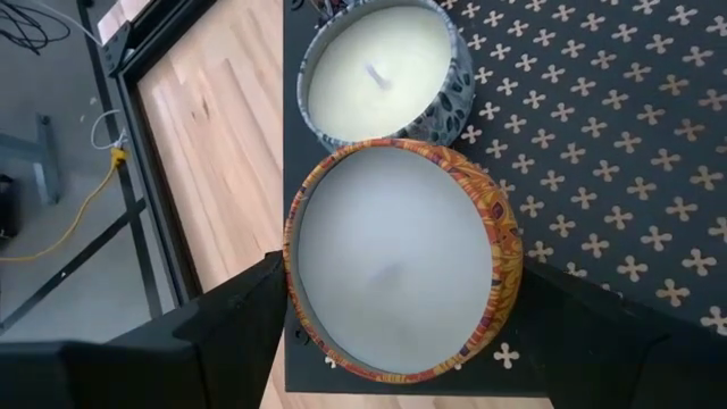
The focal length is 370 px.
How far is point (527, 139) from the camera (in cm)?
13.2
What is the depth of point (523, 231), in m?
0.13
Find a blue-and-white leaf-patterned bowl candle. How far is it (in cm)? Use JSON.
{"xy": [387, 81], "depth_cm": 12.2}
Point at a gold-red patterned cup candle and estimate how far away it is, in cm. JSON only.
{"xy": [402, 248], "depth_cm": 9.1}
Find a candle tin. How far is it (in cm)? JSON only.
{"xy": [485, 194], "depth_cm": 8.4}
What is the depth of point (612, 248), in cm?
11.3
